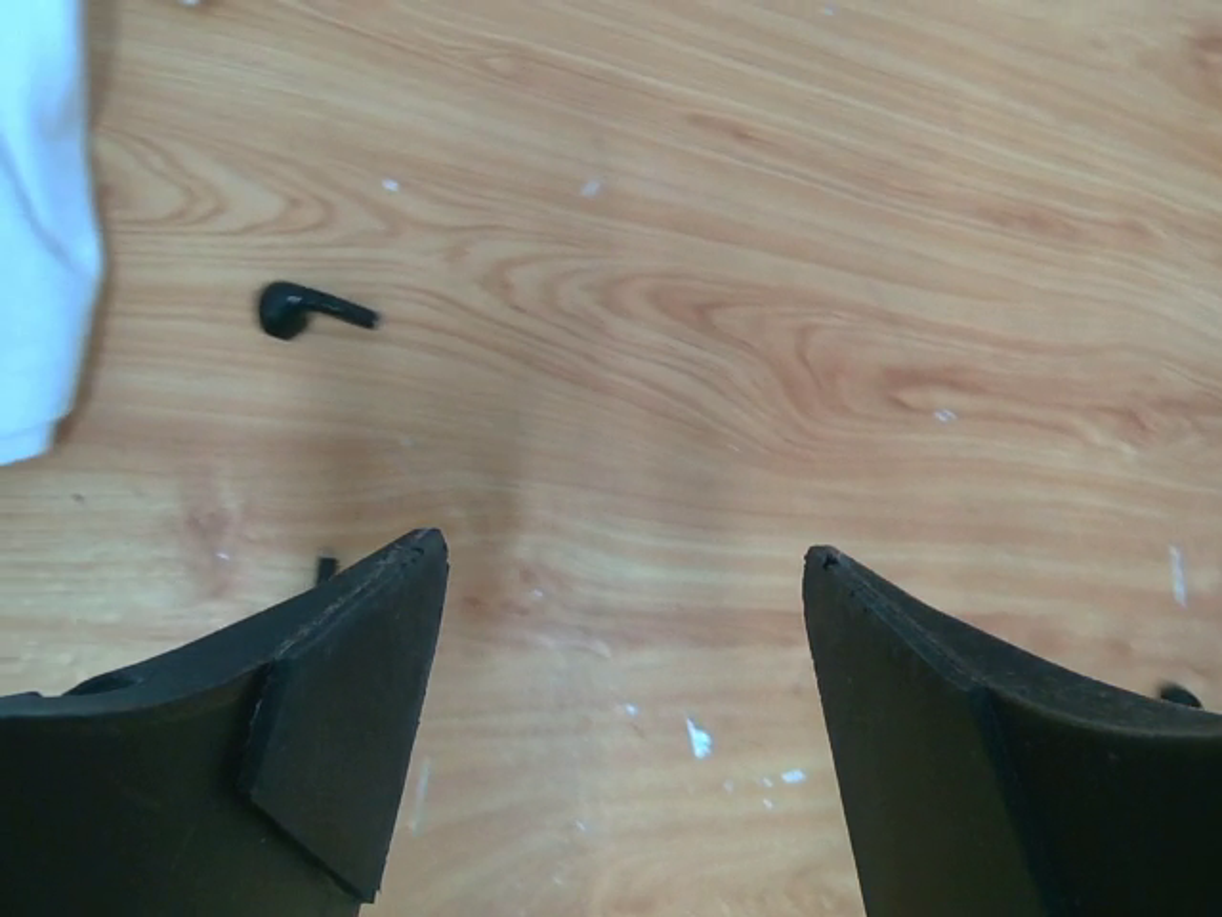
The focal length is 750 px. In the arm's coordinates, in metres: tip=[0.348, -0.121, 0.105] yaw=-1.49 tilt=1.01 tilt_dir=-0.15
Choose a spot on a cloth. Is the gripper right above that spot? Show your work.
Cloth: at (48, 218)
Spot straight below the gripper: (520, 547)
Offset right in the picture ≈ -0.127 m
Offset up in the picture ≈ 0.079 m
Picture right, in the arm's axes = (cos(yaw), sin(yaw)) = (cos(-1.49), sin(-1.49)) = (0.081, -0.997)
Picture up, in the arm's axes = (-sin(yaw), cos(yaw)) = (0.997, 0.081)
Move = offset right × picture right + offset up × picture up = -0.127 × (0.081, -0.997) + 0.079 × (0.997, 0.081) = (0.068, 0.133) m
New position = tip + move = (0.348, -0.121) + (0.068, 0.133) = (0.416, 0.012) m
Length of the move = √(0.068² + 0.133²) = 0.149 m
Lined up (within 0.02 m)? 0.149 ≥ 0.02, so no
